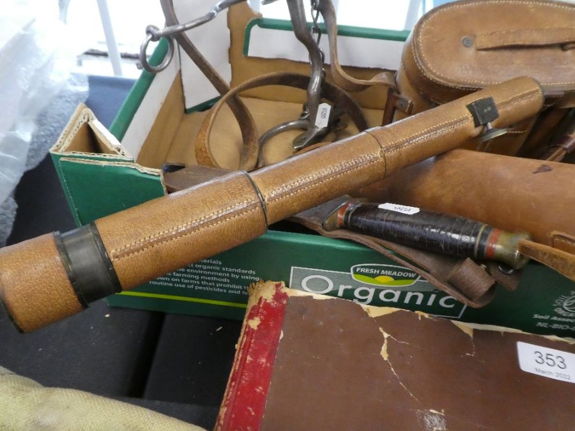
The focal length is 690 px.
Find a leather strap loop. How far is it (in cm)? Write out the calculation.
Position in the image: (253, 137)
Opposite edges: (195, 141), (344, 91)
Apparent span = sqrt((344 - 195)**2 + (141 - 91)**2) = 157 px
Real span ~ 13.0 cm
Depth = focal length * real span / apparent span = 690 * 13.0 / 157 = 57.1 cm
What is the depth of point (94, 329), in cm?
49.5
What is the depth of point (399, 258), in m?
0.415
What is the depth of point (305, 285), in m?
0.457
